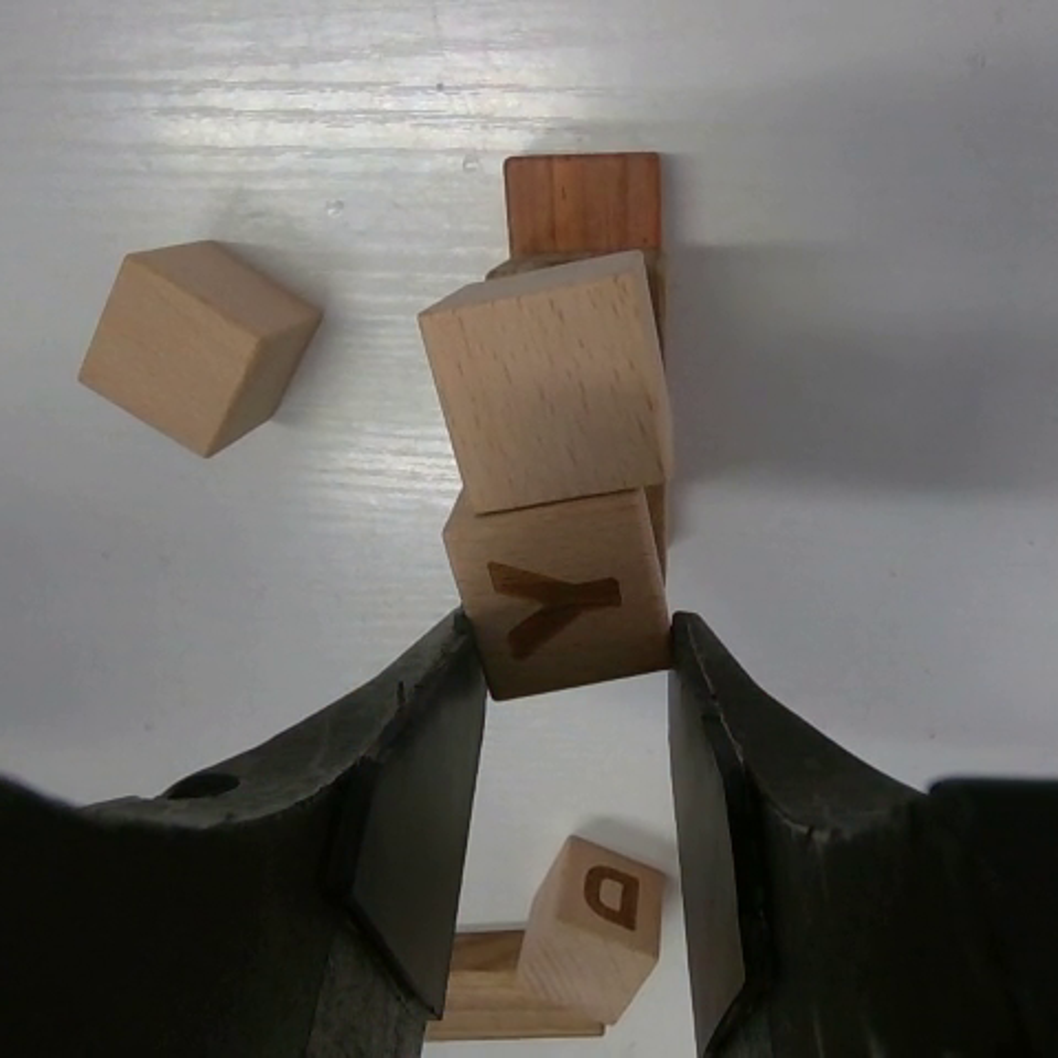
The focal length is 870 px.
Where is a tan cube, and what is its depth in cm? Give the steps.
Position in the image: (201, 340)
Opposite edges: (112, 291), (282, 393)
Size in the image = sqrt((282 - 112)**2 + (393 - 291)**2) = 198 px
True size ~ 3.8 cm
Distance = focal length * true size / size in the image = 870 * 3.8 / 198 = 16.7 cm
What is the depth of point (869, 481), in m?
0.20
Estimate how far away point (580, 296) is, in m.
0.11
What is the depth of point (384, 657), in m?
0.23
